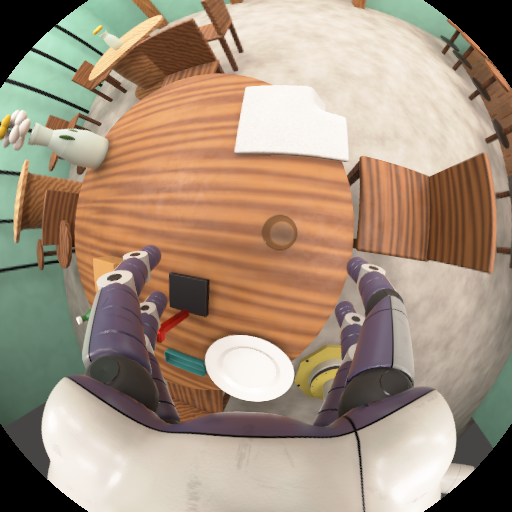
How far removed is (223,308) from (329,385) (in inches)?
42.32

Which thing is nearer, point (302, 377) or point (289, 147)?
point (289, 147)

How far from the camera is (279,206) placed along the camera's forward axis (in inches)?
17.11

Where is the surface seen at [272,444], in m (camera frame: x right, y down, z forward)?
(0.003, 0.036, 0.022)

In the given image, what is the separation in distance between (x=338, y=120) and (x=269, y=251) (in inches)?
16.09

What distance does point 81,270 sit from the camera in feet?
2.13

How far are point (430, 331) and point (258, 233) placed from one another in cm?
173.6

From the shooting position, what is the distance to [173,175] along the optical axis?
485 mm

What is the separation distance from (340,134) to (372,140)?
3.311 ft

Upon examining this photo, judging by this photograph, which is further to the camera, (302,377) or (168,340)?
(302,377)

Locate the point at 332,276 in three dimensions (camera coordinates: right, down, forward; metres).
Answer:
(0.188, 0.050, 0.425)

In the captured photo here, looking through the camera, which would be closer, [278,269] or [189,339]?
[278,269]

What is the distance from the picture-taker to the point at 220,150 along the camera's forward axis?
44.9 cm

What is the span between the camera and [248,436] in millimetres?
24

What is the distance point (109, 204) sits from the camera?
557mm

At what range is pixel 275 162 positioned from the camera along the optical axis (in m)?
0.42

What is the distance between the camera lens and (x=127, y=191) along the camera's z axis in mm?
530

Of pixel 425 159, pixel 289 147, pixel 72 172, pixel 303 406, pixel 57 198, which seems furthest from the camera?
pixel 72 172

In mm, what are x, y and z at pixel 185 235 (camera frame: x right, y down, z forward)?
(-199, -58, 493)

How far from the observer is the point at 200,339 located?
0.52m

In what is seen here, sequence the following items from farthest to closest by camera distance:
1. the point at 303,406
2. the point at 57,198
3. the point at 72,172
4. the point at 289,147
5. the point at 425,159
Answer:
the point at 72,172 > the point at 303,406 > the point at 425,159 > the point at 57,198 > the point at 289,147

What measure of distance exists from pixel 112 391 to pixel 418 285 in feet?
5.25

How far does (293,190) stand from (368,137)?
1147 millimetres
